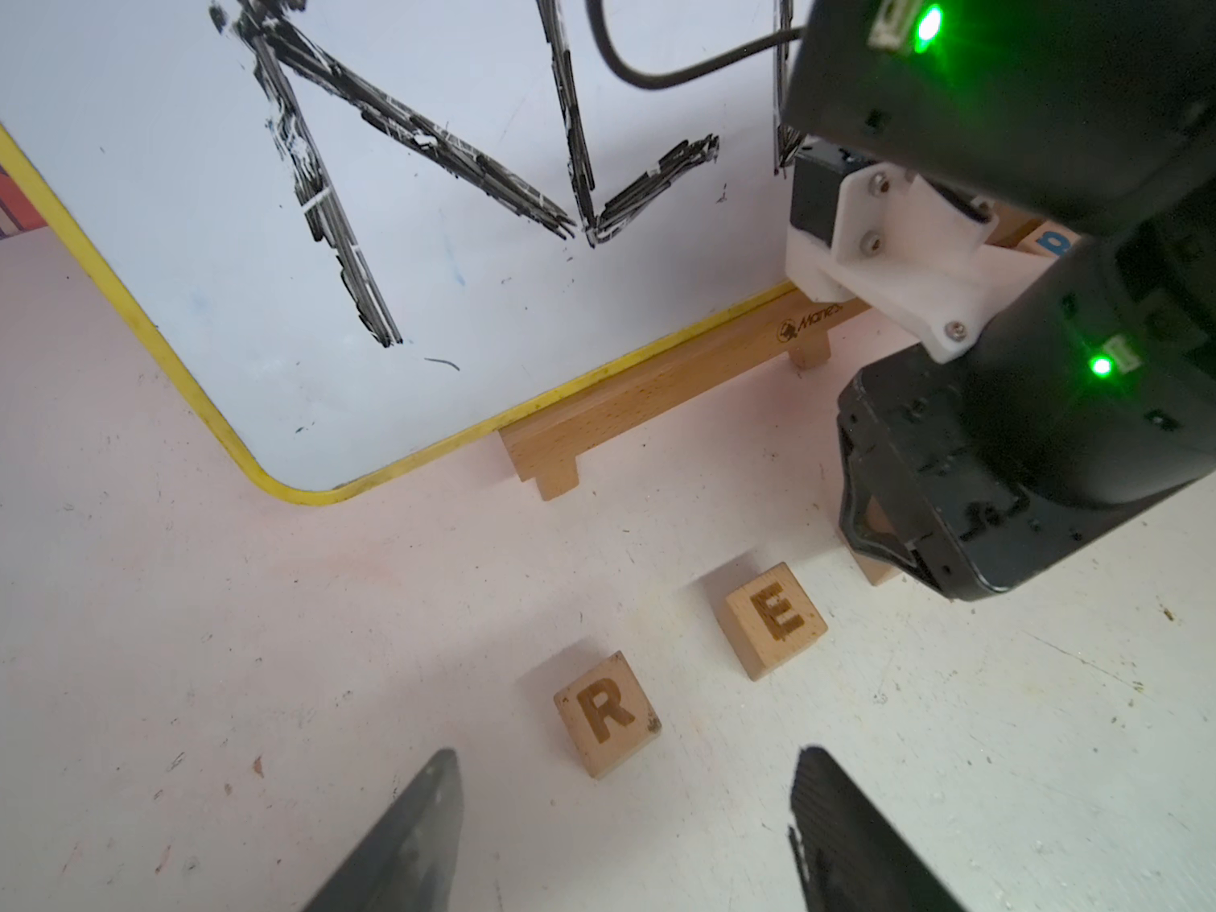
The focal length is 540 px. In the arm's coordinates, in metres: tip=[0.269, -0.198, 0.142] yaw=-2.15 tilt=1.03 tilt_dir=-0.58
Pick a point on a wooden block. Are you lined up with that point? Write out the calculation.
Wooden block: at (605, 709)
Spot straight below the gripper: (630, 810)
Error right in the image ≈ -0.008 m
Error up in the image ≈ 0.028 m
Image right, in the arm's axes = (cos(yaw), sin(yaw)) = (cos(-2.15), sin(-2.15)) = (-0.547, -0.837)
Image up, in the arm's axes = (-sin(yaw), cos(yaw)) = (0.837, -0.547)
Move = error right · image right + error up · image up = -0.008 · (-0.547, -0.837) + 0.028 · (0.837, -0.547) = (0.028, -0.009) m
Goal = tip + move = (0.269, -0.198) + (0.028, -0.009) = (0.297, -0.207) m
Length of the move = √(0.028² + (-0.009)²) = 0.029 m
Lined up (within 0.02 m)? 0.029 ≥ 0.02, so no
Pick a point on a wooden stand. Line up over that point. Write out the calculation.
Wooden stand: at (788, 327)
Spot straight below the gripper: (630, 810)
Error right in the image ≈ 0.073 m
Error up in the image ≈ 0.172 m
Image right, in the arm's axes = (cos(yaw), sin(yaw)) = (cos(-2.15), sin(-2.15)) = (-0.547, -0.837)
Image up, in the arm's axes = (-sin(yaw), cos(yaw)) = (0.837, -0.547)
Move = error right · image right + error up · image up = 0.073 · (-0.547, -0.837) + 0.172 · (0.837, -0.547) = (0.104, -0.155) m
Goal = tip + move = (0.269, -0.198) + (0.104, -0.155) = (0.373, -0.353) m
Length of the move = √(0.104² + (-0.155)²) = 0.187 m
Already lined up (within 0.02 m)? 0.187 ≥ 0.02, so no
